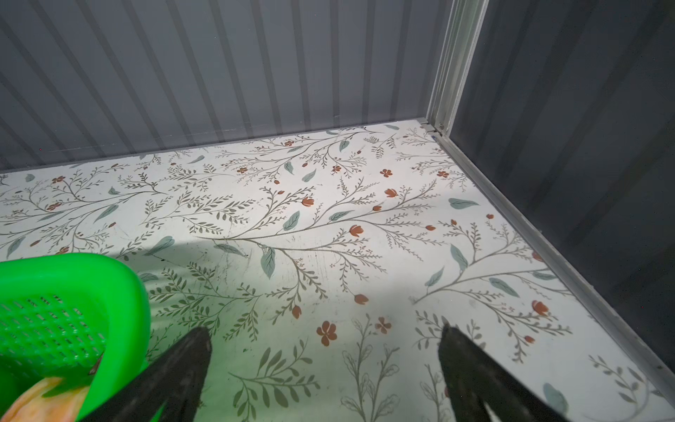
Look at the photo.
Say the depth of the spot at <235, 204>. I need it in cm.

That's 30.6 centimeters.

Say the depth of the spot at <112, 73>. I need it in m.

Maybe 0.370 meters.

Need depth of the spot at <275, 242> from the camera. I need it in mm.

258 millimeters, roughly.

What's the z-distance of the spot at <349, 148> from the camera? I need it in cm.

I'd say 38.1 centimeters.

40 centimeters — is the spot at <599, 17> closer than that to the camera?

yes

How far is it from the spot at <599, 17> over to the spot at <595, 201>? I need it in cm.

Close to 15.8 centimeters.

